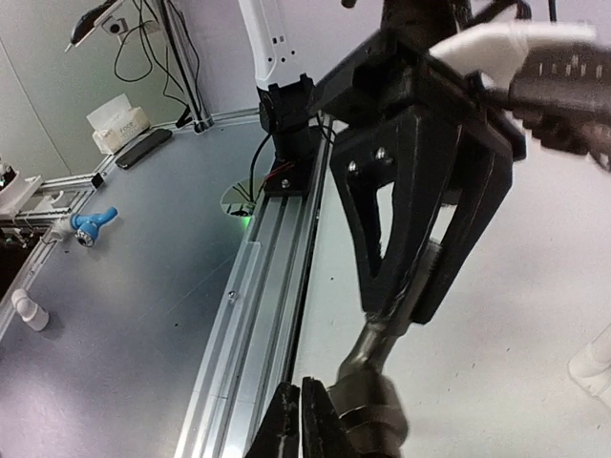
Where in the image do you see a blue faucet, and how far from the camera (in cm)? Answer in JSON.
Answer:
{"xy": [91, 224], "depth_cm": 51.0}

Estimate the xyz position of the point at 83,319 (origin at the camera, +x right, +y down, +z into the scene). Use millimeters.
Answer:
(-316, 132, 401)

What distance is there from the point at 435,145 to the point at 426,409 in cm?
25.9

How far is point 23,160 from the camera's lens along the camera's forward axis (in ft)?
4.545

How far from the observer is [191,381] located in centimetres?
31.6

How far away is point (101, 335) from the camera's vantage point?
14.82 inches

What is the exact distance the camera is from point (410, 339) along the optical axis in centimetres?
31.5

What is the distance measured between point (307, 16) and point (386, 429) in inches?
25.68

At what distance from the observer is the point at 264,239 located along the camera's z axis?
0.445 m

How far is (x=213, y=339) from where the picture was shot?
347mm

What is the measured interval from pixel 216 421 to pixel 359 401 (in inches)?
9.60

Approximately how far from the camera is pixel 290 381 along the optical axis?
311 millimetres

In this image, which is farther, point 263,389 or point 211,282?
point 211,282

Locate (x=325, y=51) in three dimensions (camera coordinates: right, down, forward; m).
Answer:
(0.053, -0.355, 0.588)

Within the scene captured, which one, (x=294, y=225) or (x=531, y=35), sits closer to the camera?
(x=531, y=35)

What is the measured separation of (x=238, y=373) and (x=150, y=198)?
0.399 metres

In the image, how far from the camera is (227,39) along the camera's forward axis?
1.967 ft

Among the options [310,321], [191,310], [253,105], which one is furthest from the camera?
[253,105]
